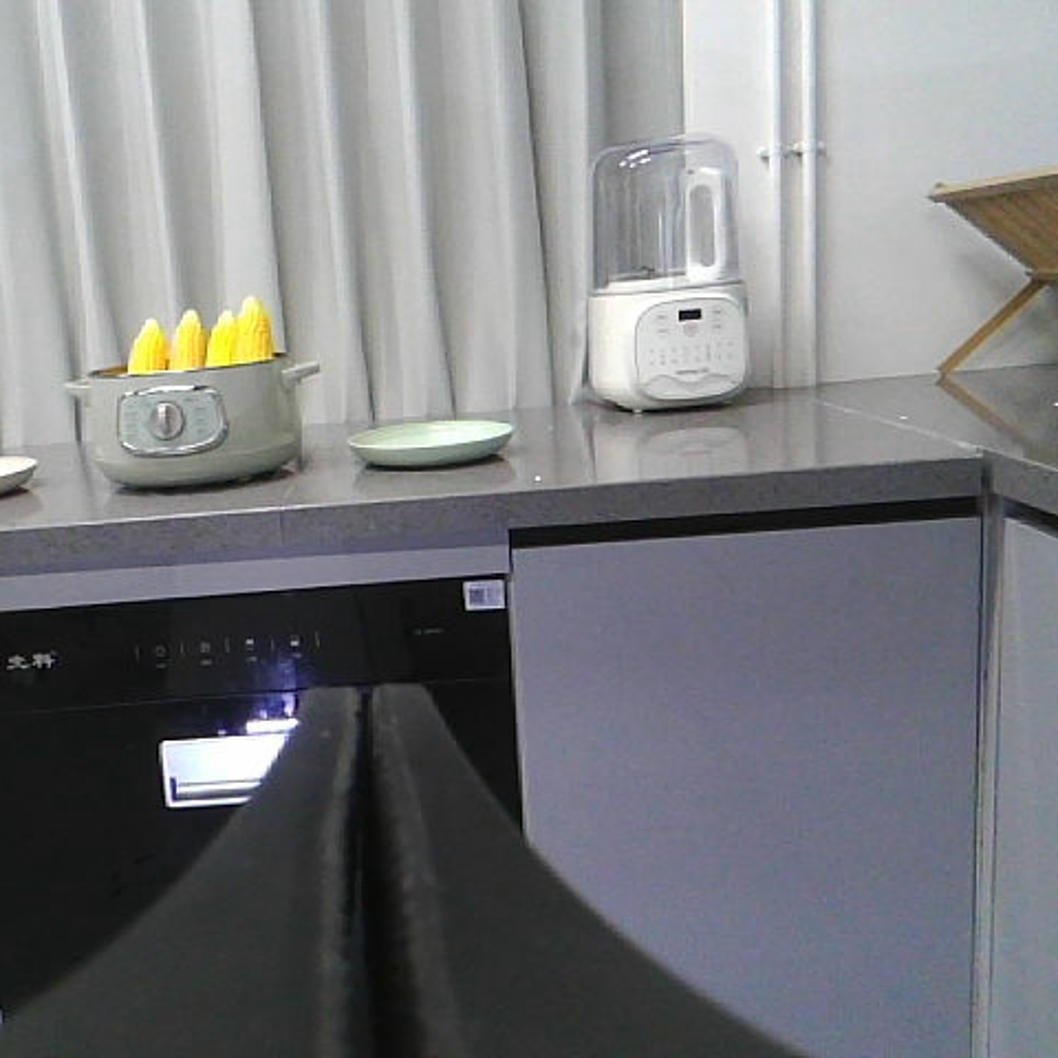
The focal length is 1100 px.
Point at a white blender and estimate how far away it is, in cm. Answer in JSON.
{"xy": [668, 347], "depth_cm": 141.9}
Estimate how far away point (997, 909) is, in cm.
114.4
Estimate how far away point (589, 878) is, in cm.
117.6
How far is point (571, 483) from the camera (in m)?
1.091
